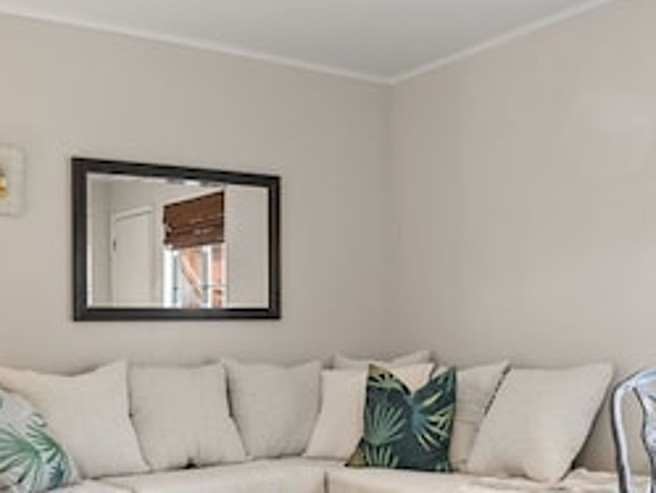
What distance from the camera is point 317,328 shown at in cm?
488

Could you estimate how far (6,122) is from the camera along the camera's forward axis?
13.7 feet

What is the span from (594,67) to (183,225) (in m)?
2.05

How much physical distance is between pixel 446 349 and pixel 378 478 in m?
1.16

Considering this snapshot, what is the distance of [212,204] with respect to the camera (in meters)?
4.63

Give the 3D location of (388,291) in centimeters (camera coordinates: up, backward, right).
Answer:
(-26, -511, 34)

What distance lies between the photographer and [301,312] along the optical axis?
484 centimetres

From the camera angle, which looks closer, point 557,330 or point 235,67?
point 557,330

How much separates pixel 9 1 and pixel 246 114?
1.21 metres

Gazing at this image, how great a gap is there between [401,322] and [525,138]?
1296 mm

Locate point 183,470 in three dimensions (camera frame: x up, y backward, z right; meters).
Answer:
(-0.96, -3.91, -0.61)

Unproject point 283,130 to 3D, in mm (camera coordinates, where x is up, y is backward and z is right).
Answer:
(591, -4879, -223)

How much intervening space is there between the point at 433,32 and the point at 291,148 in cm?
99

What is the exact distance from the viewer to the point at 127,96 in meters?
4.46

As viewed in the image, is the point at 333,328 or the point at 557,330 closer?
the point at 557,330

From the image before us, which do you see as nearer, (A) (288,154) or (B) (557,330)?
(B) (557,330)

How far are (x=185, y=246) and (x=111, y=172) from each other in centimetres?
49

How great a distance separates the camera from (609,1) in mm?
3820

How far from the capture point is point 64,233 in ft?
14.0

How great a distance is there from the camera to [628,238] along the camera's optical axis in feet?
12.0

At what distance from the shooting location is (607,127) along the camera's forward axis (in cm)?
379
